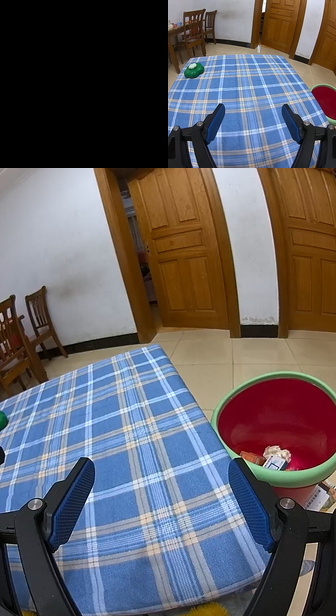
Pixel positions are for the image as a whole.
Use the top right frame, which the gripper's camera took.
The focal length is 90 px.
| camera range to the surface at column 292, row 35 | 1.627 m. |
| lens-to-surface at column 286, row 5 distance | 1.291 m. |
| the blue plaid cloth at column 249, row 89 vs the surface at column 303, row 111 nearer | The surface at column 303, row 111. |
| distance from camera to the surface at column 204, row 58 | 0.445 m. |
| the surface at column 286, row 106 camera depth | 0.099 m. |
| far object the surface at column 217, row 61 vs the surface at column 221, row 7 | The surface at column 221, row 7. |
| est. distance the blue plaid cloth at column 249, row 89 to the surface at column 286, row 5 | 2.054 m. |
